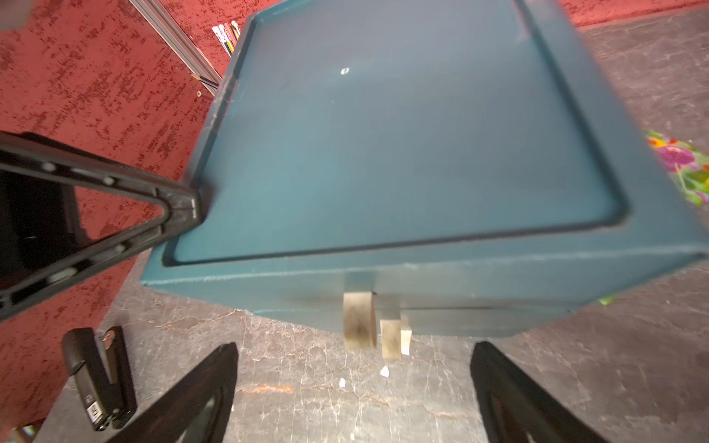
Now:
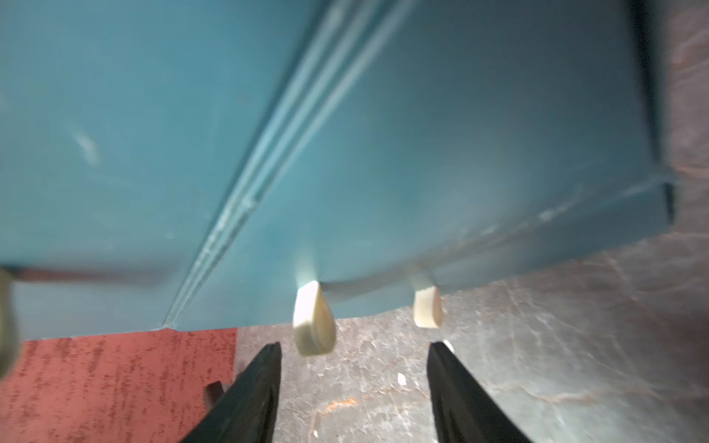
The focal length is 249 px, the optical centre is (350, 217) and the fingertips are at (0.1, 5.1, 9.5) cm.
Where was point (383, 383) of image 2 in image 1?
[324, 381]
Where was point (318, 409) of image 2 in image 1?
[242, 387]
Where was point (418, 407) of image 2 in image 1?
[350, 403]
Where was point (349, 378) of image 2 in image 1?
[290, 371]
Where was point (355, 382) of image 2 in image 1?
[296, 375]
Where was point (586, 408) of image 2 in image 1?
[450, 421]
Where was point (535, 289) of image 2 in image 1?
[447, 356]
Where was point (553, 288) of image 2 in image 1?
[456, 359]
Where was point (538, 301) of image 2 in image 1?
[447, 363]
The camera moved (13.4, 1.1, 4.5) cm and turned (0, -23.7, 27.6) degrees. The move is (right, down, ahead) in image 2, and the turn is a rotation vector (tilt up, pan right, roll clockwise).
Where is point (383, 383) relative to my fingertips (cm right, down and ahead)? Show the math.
In image 1: (324, 381)
Lens distortion: small
Without the rotation = (324, 381) rotated by (0, 23.7, -27.6) degrees = (517, 366)
Parallax in x = 517 - 383 = 134 px
Pixels from centre = 517 - 350 = 167 px
Depth = (focal length * move right - pixels from centre * move ahead) / parallax = (249 * 13.4 - 167 * 4.5) / 134 = (3336.6 - 751.5) / 134 = 2585.1 / 134 = 19.3 cm
Right of the camera ≈ 2.6 cm
Down from the camera ≈ 12.0 cm
Offset = (right, down, depth) - fingertips = (2.6, 12.0, 19.3) - (0.1, 5.1, 9.5) = (2.5, 6.9, 9.8) cm
Between the fingers? no
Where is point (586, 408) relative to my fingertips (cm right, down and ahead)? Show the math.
In image 1: (450, 421)
Lens distortion: small, but non-square pixels can throw off triangulation
Depth ≈ 11.0 cm
Right of the camera ≈ 10.5 cm
Down from the camera ≈ 7.9 cm
Offset = (right, down, depth) - fingertips = (10.5, 7.9, 11.0) - (0.1, 5.1, 9.5) = (10.4, 2.8, 1.5) cm
Between the fingers? no
